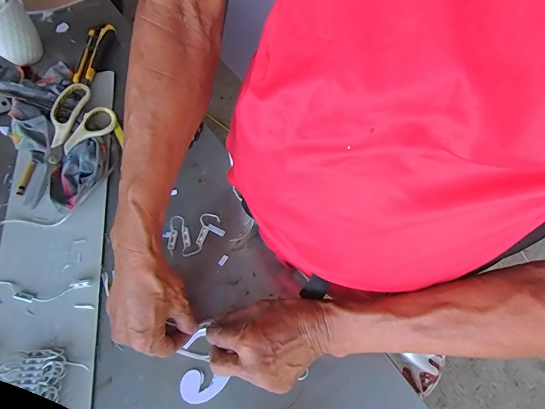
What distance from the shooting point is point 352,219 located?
26.3 cm

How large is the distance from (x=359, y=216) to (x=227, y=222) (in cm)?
26.2

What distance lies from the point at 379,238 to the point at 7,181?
0.54m

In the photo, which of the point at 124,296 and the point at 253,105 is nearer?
the point at 253,105

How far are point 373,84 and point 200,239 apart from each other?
1.060 feet

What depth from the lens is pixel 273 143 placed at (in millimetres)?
278

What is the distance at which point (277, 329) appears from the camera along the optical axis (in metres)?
0.35

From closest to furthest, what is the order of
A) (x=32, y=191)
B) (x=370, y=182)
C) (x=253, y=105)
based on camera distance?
(x=370, y=182), (x=253, y=105), (x=32, y=191)

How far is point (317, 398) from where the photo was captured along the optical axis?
0.40m

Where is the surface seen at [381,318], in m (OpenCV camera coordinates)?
(0.099, 0.104, 0.330)

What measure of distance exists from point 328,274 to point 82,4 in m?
0.71

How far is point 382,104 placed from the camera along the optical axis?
0.716 ft

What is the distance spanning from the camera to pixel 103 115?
1.836 ft

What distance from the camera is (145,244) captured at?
34.0 cm

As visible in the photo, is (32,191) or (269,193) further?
(32,191)

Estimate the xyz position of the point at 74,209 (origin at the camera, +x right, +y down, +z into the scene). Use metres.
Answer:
(-0.267, 0.007, 0.492)

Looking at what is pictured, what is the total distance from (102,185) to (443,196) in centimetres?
44.3

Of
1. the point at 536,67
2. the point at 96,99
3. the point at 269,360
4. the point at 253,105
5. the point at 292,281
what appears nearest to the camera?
the point at 536,67

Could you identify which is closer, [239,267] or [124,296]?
[124,296]

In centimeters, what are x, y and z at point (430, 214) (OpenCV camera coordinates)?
(10.7, 0.7, 24.4)

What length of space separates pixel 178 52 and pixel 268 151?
134 mm

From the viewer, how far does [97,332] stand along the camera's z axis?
0.44m

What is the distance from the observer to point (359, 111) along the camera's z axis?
9.03 inches
